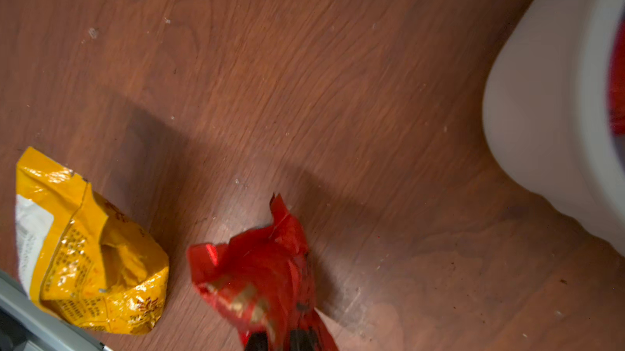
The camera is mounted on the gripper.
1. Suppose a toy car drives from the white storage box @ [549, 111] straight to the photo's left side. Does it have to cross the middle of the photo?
yes
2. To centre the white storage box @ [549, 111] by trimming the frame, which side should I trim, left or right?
left
